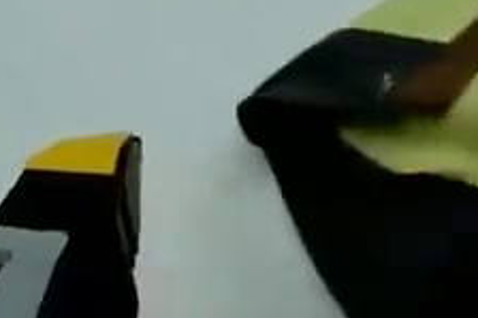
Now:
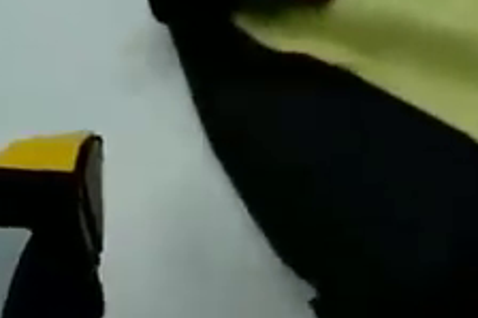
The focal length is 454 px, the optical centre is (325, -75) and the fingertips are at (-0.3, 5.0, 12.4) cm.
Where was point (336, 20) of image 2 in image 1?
[455, 123]
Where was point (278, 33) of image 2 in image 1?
[392, 145]
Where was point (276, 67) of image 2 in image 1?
[396, 190]
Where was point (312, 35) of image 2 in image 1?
[431, 145]
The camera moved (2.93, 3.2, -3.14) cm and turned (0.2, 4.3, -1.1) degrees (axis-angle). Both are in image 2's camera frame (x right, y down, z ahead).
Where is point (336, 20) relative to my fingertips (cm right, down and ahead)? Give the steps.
Match in image 1: (455, 123)
Lens distortion: too large to triangulate
Depth ≈ 18.4 cm
Right of the camera = (x - centre x) · depth / focal length = (336 - 325) · 18.4 / 454 = 0.4 cm
Down from the camera = (y - centre y) · depth / focal length = (20 - (-75)) · 18.4 / 454 = 3.9 cm
From the fingertips = (right, down, depth) - fingertips = (0.4, 3.9, 18.4) - (-0.3, 5.0, 12.4) = (0.7, -1.1, 6.0) cm
If I closed now, would that point be between the fingertips? no
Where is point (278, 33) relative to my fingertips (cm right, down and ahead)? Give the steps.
Match in image 1: (392, 145)
Lens distortion: too large to triangulate
Depth ≈ 18.5 cm
Right of the camera = (x - centre x) · depth / focal length = (278 - 325) · 18.5 / 454 = -1.9 cm
Down from the camera = (y - centre y) · depth / focal length = (33 - (-75)) · 18.5 / 454 = 4.4 cm
From the fingertips = (right, down, depth) - fingertips = (-1.9, 4.4, 18.5) - (-0.3, 5.0, 12.4) = (-1.6, -0.6, 6.1) cm
If I closed now, would that point be between the fingertips? no
